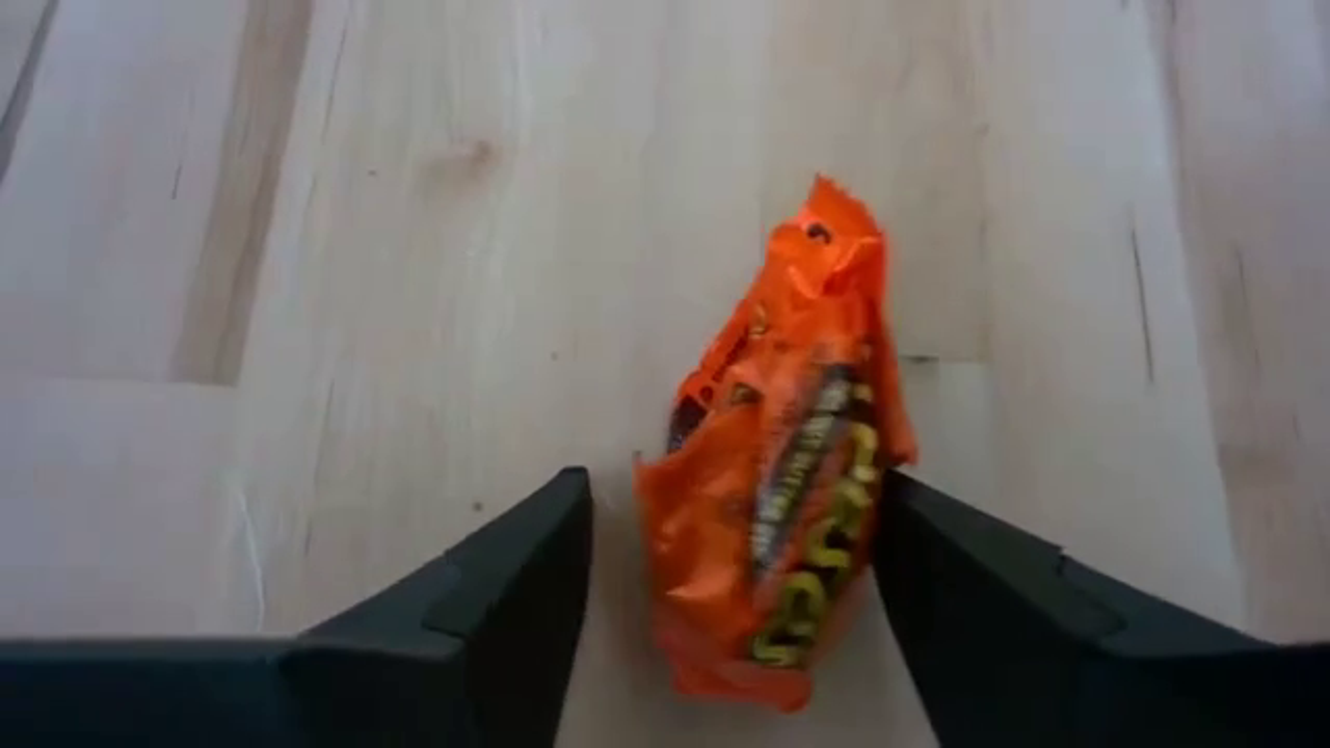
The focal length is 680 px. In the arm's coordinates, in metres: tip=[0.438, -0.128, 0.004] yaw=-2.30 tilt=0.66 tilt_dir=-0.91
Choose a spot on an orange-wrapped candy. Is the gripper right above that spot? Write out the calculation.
Orange-wrapped candy: at (780, 518)
Going straight down, the gripper lands at: (733, 497)
Error right in the picture ≈ 0.001 m
Error up in the picture ≈ -0.006 m
Picture right, in the arm's axes = (cos(yaw), sin(yaw)) = (cos(-2.30), sin(-2.30)) = (-0.666, -0.746)
Picture up, in the arm's axes = (-sin(yaw), cos(yaw)) = (0.746, -0.666)
Move = error right × picture right + error up × picture up = 0.001 × (-0.666, -0.746) + (-0.006) × (0.746, -0.666) = (-0.005, 0.003) m
Target = tip + move = (0.438, -0.128) + (-0.005, 0.003) = (0.433, -0.125) m
Length of the move = √((-0.005)² + 0.003²) = 0.006 m
Lined up (within 0.02 m)? 0.006 < 0.02, so yes
